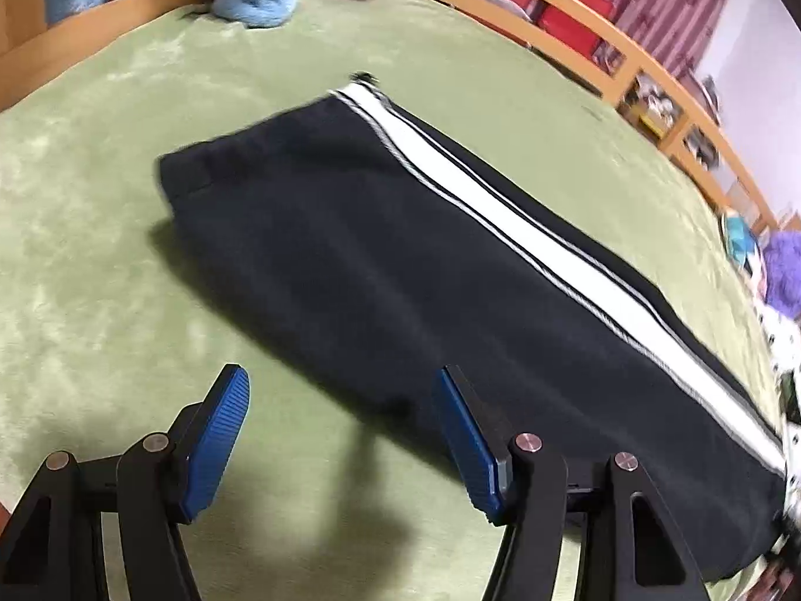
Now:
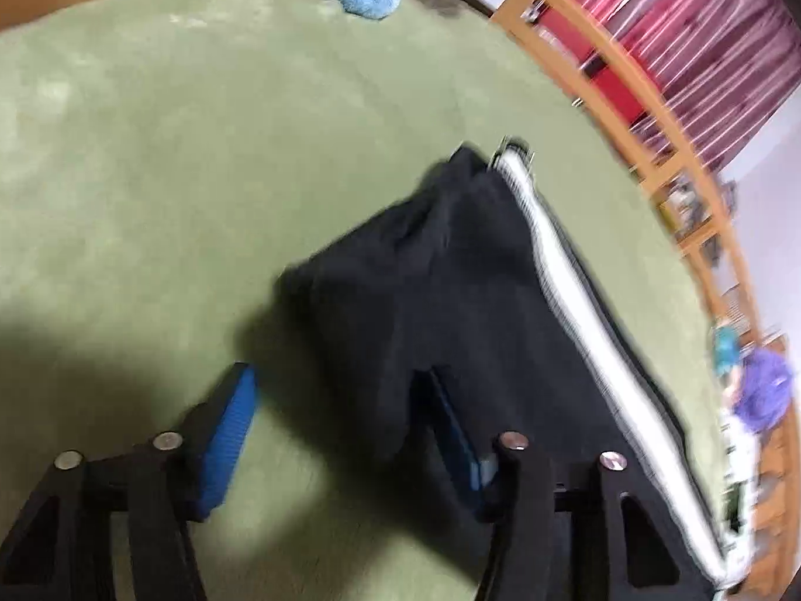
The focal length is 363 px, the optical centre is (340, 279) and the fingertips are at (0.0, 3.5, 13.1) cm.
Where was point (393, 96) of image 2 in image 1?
[284, 81]
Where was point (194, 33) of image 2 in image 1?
[123, 82]
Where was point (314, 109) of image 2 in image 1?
[209, 107]
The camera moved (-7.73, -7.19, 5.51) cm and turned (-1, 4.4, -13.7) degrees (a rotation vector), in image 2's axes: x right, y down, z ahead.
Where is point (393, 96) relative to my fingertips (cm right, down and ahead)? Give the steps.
In image 1: (284, 81)
Lens distortion: too large to triangulate
Estimated depth ≈ 26.7 cm
Right of the camera ≈ 4.3 cm
Down from the camera ≈ -15.0 cm
From the fingertips = (right, down, depth) - fingertips = (4.3, -15.0, 26.7) - (0.0, 3.5, 13.1) = (4.3, -18.5, 13.6) cm
Between the fingers? no
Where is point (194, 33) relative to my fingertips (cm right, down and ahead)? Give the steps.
In image 1: (123, 82)
Lens distortion: too large to triangulate
Estimated depth ≈ 19.2 cm
Right of the camera ≈ -10.1 cm
Down from the camera ≈ -17.0 cm
From the fingertips = (right, down, depth) - fingertips = (-10.1, -17.0, 19.2) - (0.0, 3.5, 13.1) = (-10.1, -20.5, 6.1) cm
Between the fingers? no
